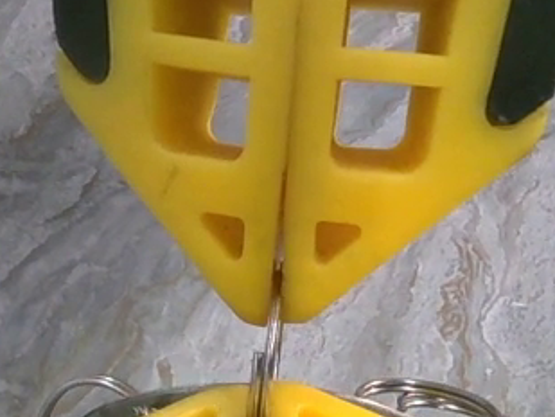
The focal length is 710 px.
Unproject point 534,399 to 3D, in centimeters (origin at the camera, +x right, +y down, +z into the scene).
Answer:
(9.6, 7.1, 27.3)

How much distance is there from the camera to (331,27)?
0.221 feet

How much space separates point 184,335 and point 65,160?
13.2 centimetres

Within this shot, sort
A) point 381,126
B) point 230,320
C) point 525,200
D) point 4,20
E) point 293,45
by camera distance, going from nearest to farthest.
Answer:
point 293,45 < point 230,320 < point 525,200 < point 381,126 < point 4,20

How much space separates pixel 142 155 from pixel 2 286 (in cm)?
27.7

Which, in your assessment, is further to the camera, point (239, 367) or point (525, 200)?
point (525, 200)

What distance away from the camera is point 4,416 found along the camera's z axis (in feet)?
0.932

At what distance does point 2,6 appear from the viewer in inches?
18.99

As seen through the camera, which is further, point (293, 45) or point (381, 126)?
point (381, 126)

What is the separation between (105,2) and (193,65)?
0.036 ft

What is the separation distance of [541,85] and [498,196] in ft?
0.920

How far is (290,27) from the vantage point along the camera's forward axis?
0.068 metres

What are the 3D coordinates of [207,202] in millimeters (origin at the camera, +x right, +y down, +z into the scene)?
(-8, -1, 78)

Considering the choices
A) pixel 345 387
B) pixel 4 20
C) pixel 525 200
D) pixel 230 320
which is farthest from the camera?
pixel 4 20

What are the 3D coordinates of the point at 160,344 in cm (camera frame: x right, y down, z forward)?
(-5.0, 5.7, 30.0)

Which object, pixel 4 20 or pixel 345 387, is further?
pixel 4 20

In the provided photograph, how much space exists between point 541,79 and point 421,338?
0.775 ft

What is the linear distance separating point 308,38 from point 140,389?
244 mm

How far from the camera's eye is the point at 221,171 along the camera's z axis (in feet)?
0.250

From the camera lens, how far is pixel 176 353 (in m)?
0.297

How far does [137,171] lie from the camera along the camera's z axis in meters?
0.077

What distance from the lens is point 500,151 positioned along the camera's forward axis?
72 millimetres

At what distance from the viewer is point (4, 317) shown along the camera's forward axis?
0.314 meters
